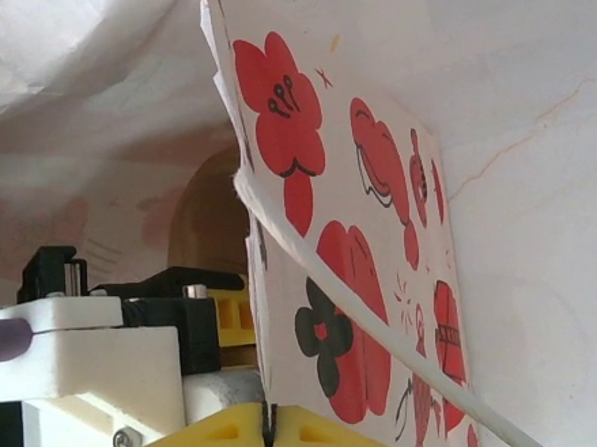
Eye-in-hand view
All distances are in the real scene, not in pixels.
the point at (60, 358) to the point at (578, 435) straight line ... 0.301 m
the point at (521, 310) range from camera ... 0.312 m
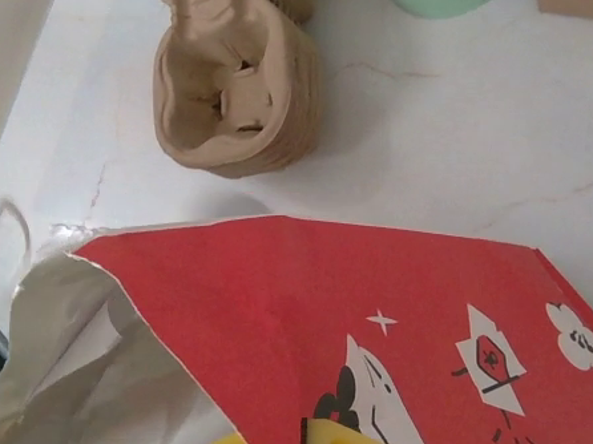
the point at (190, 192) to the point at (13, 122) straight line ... 0.303 m
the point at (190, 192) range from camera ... 0.461 m
